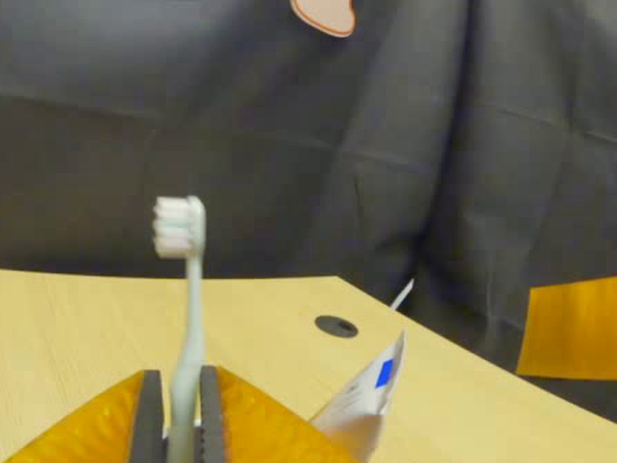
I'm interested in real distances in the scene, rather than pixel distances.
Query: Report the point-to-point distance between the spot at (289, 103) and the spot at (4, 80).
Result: 46cm.
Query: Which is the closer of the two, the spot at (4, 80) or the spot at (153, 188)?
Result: The spot at (4, 80).
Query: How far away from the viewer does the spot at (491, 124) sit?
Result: 89cm.
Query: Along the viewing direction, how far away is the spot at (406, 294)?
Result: 104cm.
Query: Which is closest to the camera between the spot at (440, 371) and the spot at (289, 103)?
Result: The spot at (440, 371).
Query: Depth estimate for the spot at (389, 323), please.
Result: 65cm.
